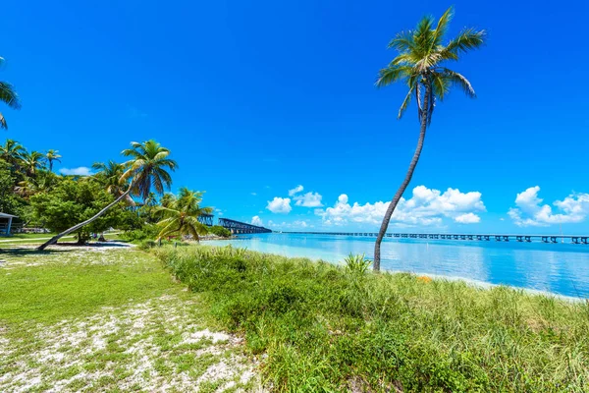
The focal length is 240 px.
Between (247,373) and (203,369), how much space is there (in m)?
0.68

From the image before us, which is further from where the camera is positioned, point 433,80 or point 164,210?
point 164,210

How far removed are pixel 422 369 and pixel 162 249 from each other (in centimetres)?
1913

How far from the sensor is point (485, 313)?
199 inches

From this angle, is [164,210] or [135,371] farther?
[164,210]

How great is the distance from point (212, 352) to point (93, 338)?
2500mm

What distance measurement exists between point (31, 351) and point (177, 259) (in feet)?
26.2

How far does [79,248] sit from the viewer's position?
62.6 ft

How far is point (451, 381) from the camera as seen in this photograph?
270 cm

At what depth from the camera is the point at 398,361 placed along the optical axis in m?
3.10

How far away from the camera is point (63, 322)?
17.4 ft

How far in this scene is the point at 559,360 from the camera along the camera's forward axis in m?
3.13

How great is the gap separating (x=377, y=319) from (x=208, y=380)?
2.97m

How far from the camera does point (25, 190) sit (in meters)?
35.7

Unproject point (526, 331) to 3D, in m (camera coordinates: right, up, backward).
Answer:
(4.12, -2.40, -4.23)

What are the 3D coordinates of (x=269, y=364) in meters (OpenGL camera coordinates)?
(-0.35, -2.37, -3.35)

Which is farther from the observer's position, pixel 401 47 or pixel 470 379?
pixel 401 47

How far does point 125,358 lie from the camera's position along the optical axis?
3.90 metres

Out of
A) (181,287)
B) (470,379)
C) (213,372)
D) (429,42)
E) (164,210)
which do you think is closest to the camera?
(470,379)

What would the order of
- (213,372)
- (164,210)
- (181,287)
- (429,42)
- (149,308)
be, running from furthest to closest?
(164,210) → (429,42) → (181,287) → (149,308) → (213,372)

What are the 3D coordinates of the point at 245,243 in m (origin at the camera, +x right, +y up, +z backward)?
(-9.67, -9.28, -47.41)

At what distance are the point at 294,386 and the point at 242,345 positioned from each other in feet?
6.35

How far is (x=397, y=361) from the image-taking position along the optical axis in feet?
10.1
